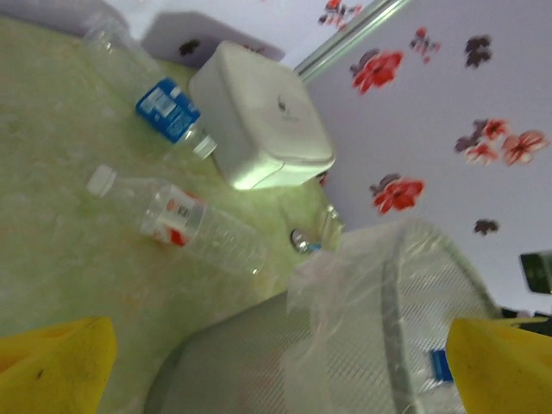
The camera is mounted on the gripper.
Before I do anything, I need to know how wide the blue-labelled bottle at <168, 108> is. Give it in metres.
Approx. 0.058 m.

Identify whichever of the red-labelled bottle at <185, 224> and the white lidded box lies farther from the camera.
The white lidded box.

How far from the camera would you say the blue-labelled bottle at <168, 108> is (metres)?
Approx. 0.445 m.

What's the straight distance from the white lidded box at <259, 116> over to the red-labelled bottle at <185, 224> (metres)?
Approx. 0.231 m.

